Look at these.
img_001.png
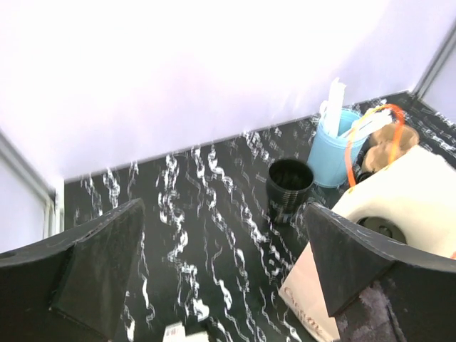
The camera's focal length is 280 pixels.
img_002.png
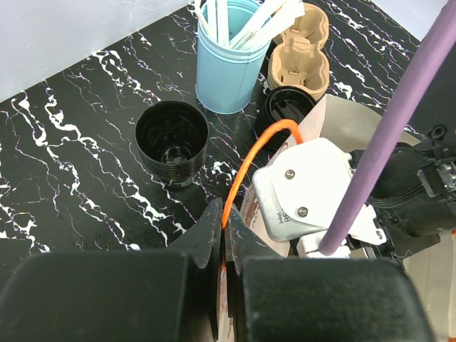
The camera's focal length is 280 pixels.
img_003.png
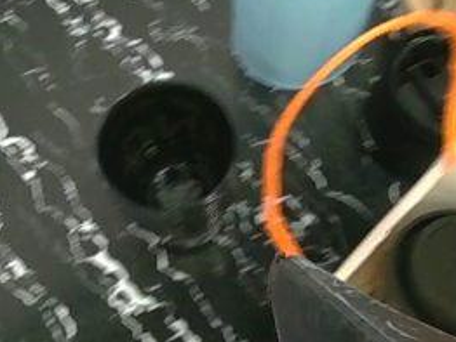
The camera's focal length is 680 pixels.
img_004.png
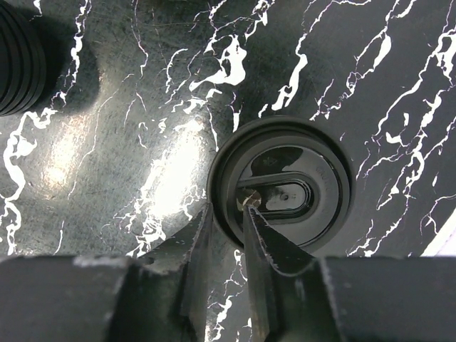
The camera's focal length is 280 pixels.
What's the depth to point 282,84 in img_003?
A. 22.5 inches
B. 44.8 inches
A.
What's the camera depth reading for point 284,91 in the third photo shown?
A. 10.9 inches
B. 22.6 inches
B.
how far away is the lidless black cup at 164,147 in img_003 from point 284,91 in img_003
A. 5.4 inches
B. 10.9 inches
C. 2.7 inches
A.
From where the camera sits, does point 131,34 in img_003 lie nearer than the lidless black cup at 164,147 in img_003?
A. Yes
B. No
B.
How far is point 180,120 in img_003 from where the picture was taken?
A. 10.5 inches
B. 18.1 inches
B.
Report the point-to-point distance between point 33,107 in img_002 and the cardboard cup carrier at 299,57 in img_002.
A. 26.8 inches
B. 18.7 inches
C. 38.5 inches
B.
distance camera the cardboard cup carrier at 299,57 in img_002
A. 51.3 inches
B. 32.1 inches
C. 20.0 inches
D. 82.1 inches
C.
